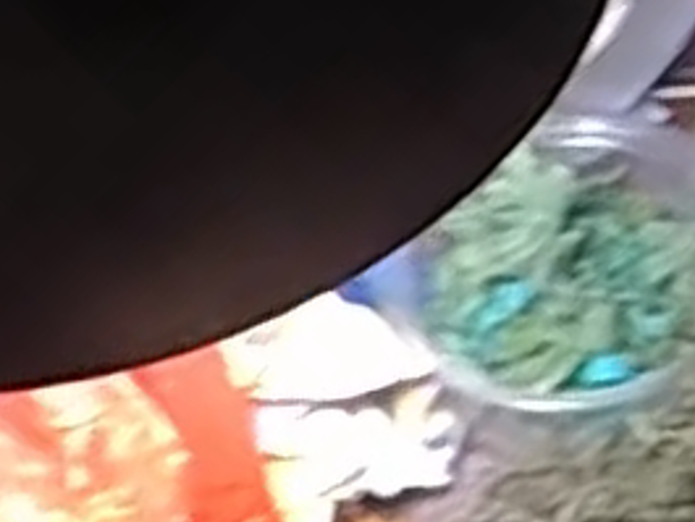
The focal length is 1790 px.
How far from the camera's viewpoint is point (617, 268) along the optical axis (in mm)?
552

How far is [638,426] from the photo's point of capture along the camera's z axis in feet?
1.602

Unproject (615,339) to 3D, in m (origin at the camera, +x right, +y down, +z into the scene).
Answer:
(0.080, 0.024, 0.538)

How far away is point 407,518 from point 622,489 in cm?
7.7

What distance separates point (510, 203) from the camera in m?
0.538

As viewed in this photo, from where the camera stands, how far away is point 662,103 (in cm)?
67.1

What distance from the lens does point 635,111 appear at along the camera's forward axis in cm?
66.5

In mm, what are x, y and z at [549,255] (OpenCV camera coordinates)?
(60, -1, 530)

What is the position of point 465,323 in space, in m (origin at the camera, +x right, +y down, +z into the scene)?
(0.036, 0.019, 0.550)

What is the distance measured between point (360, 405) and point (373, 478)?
22mm

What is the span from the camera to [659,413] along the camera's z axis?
486 millimetres

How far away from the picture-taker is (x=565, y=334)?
533mm

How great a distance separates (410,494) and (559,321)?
70 millimetres

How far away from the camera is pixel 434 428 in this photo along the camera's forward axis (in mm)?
549

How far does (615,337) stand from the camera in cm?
53.7
